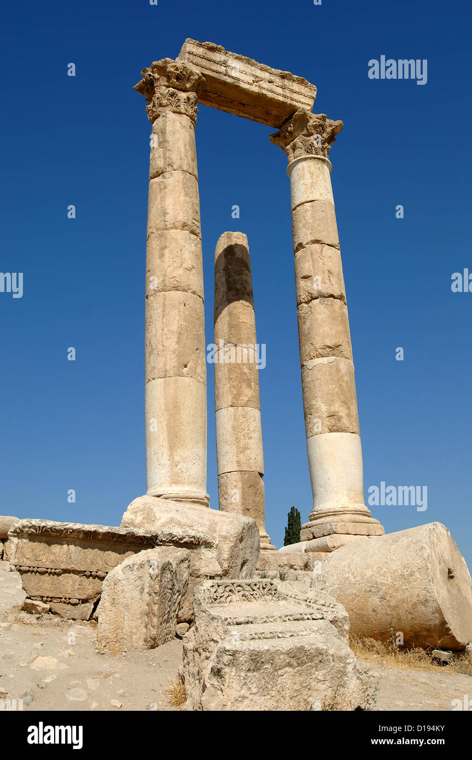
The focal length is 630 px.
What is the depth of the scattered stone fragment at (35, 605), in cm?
646.1
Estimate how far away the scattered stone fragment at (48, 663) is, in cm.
507.8
